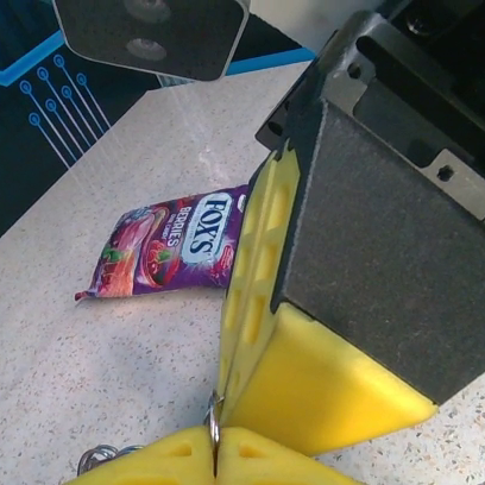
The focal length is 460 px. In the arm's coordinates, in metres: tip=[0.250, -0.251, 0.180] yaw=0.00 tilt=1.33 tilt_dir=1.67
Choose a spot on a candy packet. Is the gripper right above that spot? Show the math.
Candy packet: at (169, 244)
Going straight down, the gripper lands: below the picture
Error right in the picture ≈ -0.098 m
Error up in the picture ≈ 0.276 m
Picture right, in the arm's axes = (cos(yaw), sin(yaw)) = (cos(0.00), sin(0.00)) = (1.000, 0.000)
Picture up, in the arm's axes = (-sin(yaw), cos(yaw)) = (0.000, 1.000)
Move = error right * picture right + error up * picture up = -0.098 * (1.000, 0.000) + 0.276 * (0.000, 1.000) = (-0.098, 0.276) m
New position = tip + move = (0.250, -0.251) + (-0.098, 0.276) = (0.152, 0.025) m
Distance to move = sqrt((-0.098)^2 + 0.276^2) = 0.293 m
Lined up (within 0.02 m)? 0.293 >= 0.02, so no
